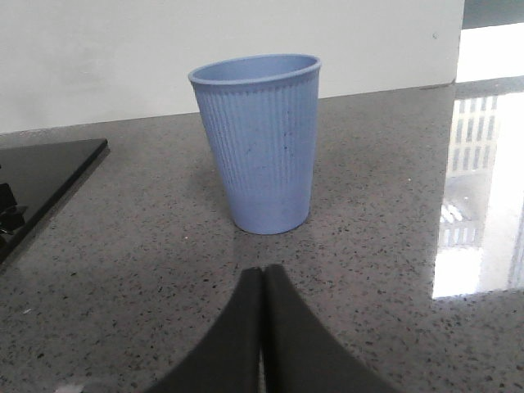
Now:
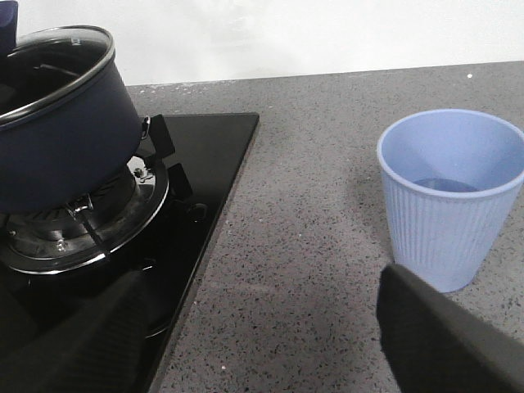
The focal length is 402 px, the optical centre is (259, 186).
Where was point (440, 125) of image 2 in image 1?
[251, 71]
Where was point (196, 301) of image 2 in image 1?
out of view
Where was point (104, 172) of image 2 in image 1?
out of view
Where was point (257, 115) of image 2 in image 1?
[105, 140]
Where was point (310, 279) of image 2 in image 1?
[143, 247]
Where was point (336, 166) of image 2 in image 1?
[182, 167]
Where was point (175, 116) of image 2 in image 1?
[11, 147]
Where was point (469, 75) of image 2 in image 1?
hidden
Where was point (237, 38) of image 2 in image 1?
[86, 79]
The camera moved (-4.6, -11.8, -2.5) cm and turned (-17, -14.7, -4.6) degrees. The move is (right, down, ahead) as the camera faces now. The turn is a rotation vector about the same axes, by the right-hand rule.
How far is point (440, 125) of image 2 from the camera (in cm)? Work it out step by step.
Same point in image 1: (251, 71)
Lens distortion: small
Corrected for the turn = (251, 71) rotated by (17, 14.7, 4.6) degrees = (380, -78)
Disparity in y = -78 - 125 = -203 px
Pixels from centre = -78 - 186 = -264 px
Depth = (focal length × move down - pixels from centre × move ahead) / disparity = (402 × (-11.8) - (-264) × (-2.5)) / (-203) = (-4743.6 - 660) / (-203) = -5403.6 / (-203) = 26.6 cm
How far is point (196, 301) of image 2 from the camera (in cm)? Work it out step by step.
Same point in image 1: out of view, so can't triangulate
Depth by eye ≈ 31.5 cm
